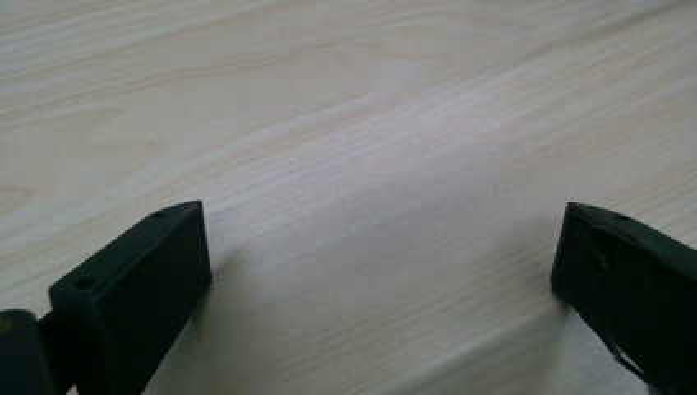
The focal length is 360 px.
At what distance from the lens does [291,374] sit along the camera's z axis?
9.4 centimetres

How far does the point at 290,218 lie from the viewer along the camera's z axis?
0.365 ft

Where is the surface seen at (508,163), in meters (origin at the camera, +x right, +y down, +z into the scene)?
(0.053, -0.011, 0.119)

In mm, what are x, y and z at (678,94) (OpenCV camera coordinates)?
(121, -38, 131)

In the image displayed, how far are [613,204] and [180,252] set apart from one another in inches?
4.97

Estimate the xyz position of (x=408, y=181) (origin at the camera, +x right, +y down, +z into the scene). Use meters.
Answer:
(0.019, -0.005, 0.116)

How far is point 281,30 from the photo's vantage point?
0.15 meters

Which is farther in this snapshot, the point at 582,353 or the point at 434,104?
the point at 434,104

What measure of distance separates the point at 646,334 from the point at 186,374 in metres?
0.10

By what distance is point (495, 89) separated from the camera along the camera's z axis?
5.19 inches

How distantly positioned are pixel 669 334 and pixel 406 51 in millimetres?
118

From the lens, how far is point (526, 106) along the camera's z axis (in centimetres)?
12.9

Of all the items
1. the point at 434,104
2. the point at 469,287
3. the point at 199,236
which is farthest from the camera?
the point at 434,104

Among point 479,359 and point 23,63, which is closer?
point 479,359

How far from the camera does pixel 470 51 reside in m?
0.14

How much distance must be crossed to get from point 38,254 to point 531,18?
7.77 inches

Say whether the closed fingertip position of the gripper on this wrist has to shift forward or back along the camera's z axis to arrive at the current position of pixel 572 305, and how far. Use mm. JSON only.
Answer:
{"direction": "back", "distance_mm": 20}

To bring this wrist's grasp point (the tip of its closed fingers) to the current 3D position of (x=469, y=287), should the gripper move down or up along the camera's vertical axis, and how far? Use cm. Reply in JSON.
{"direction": "down", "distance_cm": 1.8}

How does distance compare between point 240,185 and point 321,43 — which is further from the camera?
point 321,43

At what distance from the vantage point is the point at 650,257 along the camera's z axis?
60mm

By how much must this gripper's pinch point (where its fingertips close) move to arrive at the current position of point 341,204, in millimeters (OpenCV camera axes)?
(-12, -5, -1)

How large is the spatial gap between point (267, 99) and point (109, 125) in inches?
2.21

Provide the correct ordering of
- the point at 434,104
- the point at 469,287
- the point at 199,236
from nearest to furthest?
the point at 199,236, the point at 469,287, the point at 434,104

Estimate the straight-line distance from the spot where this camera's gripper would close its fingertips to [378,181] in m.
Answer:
0.01

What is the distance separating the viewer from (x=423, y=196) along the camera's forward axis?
4.48 inches

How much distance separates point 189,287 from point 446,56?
121mm

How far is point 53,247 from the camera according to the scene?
0.11 metres
